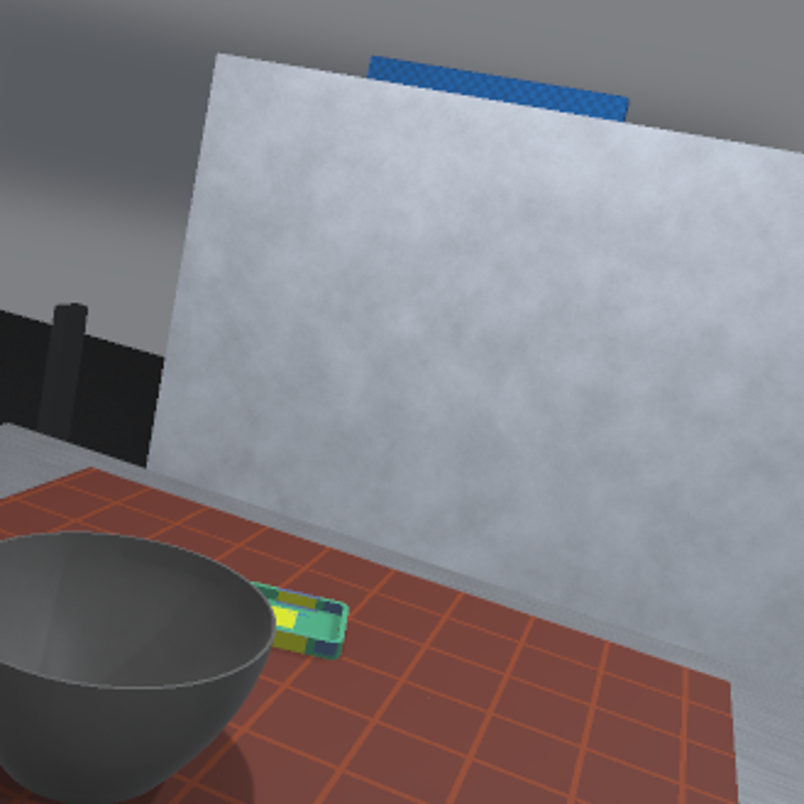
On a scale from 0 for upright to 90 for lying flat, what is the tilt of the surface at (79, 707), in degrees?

9

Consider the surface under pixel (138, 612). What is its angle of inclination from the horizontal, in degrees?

66

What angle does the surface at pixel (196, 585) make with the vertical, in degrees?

12

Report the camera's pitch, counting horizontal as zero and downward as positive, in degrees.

12

